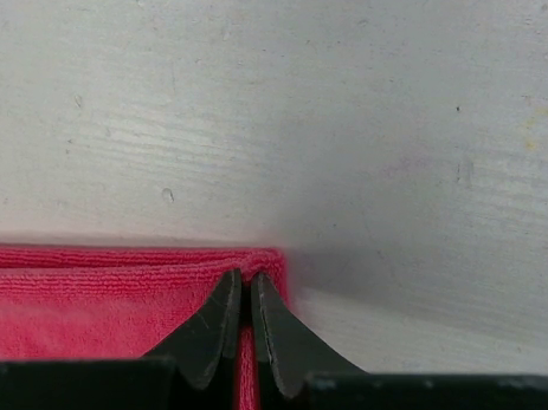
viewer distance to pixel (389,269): 14.6cm.
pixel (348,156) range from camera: 13.4cm.
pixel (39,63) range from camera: 14.4cm.
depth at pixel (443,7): 11.4cm.
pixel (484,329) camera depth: 14.7cm.
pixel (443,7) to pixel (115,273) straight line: 12.9cm.
